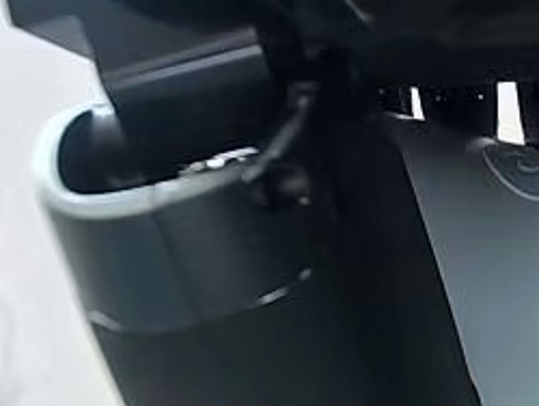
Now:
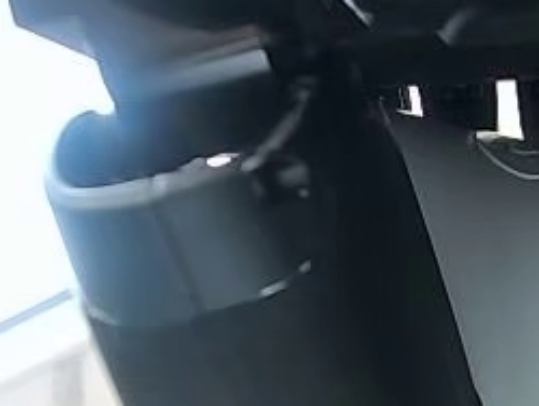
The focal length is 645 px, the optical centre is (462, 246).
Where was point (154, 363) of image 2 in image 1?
on the gripper
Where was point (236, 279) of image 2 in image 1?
moved
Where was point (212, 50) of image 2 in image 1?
moved
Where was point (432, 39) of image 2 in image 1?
on the gripper
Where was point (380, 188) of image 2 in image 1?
on the gripper
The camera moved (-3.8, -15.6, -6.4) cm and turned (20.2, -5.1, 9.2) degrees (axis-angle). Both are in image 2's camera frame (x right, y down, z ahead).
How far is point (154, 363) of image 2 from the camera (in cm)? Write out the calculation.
Same point in image 1: it moves with the camera, so can't triangulate
Depth: about 5.5 cm
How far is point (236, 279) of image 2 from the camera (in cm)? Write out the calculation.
Same point in image 1: it moved, so can't triangulate
Depth: about 5.3 cm
